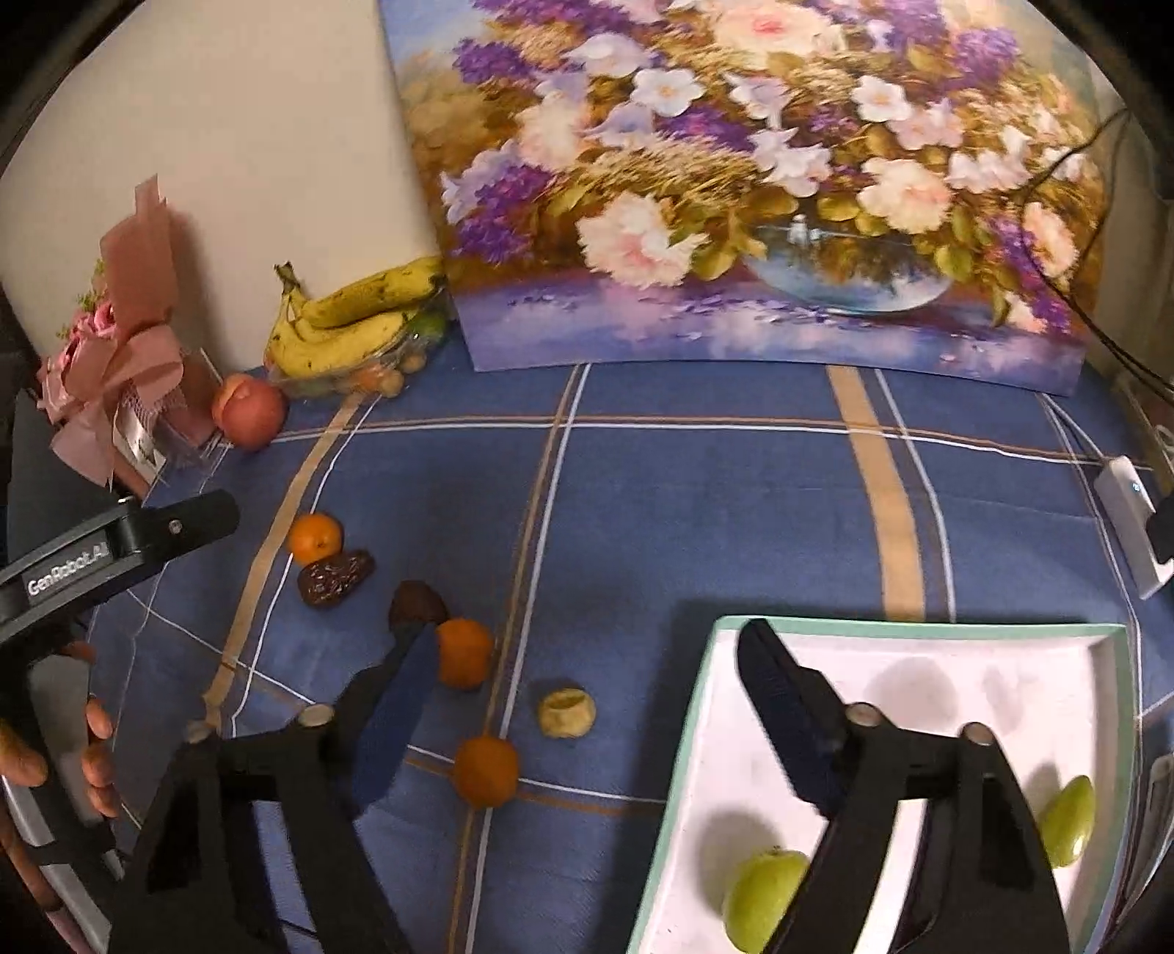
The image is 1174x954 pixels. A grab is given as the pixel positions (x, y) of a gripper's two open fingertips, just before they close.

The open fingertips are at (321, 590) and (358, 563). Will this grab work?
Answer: No

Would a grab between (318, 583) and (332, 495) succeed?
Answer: No

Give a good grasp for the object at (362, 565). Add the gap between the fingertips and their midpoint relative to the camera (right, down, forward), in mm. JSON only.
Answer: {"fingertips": [[293, 589], [375, 531]], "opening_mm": 78, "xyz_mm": [-173, 39, 273]}

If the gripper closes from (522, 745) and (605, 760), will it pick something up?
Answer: No

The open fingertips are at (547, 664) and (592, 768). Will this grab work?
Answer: Yes

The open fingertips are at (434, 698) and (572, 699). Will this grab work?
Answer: No

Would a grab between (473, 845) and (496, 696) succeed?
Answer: Yes

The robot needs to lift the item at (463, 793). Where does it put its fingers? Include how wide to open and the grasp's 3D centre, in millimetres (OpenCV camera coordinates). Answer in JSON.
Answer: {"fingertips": [[497, 718], [497, 828]], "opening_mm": 56, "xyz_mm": [-42, 128, 183]}

